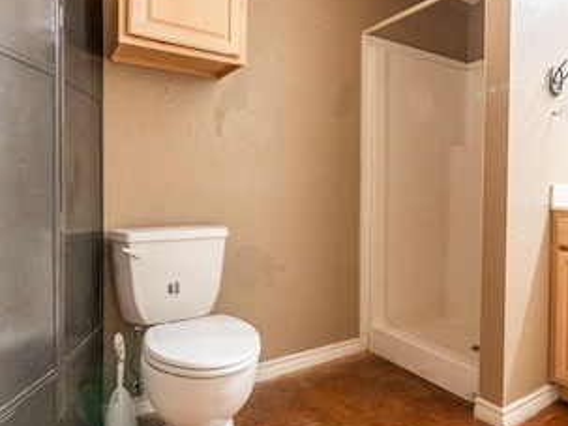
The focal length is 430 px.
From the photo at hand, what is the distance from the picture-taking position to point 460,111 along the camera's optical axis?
262cm

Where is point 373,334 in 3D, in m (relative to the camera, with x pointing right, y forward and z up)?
(0.52, 2.38, -0.67)

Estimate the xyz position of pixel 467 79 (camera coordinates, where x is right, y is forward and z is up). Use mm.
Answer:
(1228, 2623, 893)

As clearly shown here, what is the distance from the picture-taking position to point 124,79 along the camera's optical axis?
192 centimetres

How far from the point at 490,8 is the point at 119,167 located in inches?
62.2

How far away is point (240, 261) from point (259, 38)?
1.05 metres

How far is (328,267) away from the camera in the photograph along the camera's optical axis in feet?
7.70

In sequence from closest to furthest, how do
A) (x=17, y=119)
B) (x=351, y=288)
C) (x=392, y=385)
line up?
(x=17, y=119), (x=392, y=385), (x=351, y=288)

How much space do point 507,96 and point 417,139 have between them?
3.55 feet

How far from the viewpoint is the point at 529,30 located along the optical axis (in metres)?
1.45

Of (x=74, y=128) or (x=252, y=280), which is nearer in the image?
(x=74, y=128)

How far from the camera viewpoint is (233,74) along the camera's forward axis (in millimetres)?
2064

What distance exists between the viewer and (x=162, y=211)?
6.56 feet

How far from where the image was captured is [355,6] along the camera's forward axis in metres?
2.29

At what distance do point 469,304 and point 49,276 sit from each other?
83.5 inches

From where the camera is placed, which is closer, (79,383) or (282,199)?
(79,383)

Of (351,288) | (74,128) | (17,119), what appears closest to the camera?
(17,119)

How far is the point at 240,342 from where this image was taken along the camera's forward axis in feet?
4.78

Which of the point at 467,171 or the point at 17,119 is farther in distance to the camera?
the point at 467,171

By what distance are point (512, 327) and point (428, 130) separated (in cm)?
142

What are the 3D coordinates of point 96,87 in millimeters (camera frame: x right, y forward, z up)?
(-631, 1810, 466)

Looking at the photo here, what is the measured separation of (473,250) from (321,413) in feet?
4.27

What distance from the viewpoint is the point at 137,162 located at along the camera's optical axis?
1959mm
